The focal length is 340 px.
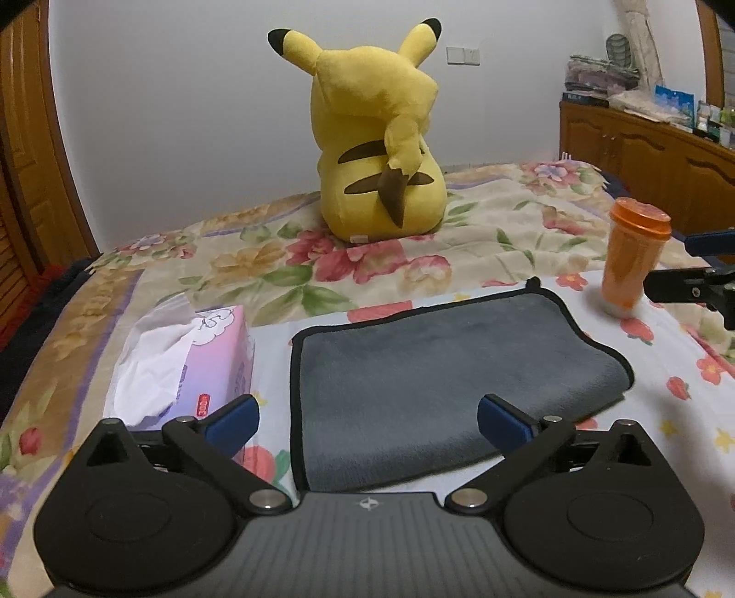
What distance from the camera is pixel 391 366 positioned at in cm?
31.3

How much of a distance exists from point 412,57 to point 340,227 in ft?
1.27

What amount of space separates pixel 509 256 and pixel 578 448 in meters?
0.48

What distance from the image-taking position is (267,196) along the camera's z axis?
1472 mm

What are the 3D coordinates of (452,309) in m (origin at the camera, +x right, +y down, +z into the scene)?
(0.092, -0.010, 0.380)

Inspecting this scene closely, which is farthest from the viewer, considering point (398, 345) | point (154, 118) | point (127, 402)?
point (154, 118)

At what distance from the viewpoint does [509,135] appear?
1.51 m

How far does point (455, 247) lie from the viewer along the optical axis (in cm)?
55.7

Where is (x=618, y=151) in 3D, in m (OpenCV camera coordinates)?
(1.158, -0.782, 1.143)

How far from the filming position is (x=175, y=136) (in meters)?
1.19

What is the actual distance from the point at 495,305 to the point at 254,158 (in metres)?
1.38

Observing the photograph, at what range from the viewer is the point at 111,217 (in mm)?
1313

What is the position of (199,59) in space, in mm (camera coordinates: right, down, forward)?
(-737, -1111, 1009)

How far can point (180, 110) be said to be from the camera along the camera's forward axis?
3.691 feet

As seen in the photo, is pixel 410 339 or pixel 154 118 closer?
pixel 410 339

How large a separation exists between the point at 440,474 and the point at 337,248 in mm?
451

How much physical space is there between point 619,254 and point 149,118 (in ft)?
5.63

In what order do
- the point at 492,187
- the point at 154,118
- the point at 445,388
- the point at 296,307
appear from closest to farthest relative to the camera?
the point at 445,388 → the point at 296,307 → the point at 492,187 → the point at 154,118

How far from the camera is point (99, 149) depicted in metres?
1.09

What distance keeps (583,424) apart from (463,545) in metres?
0.26

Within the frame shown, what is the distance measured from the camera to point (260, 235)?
690 millimetres

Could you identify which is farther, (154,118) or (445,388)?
(154,118)

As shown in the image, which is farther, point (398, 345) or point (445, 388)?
point (398, 345)
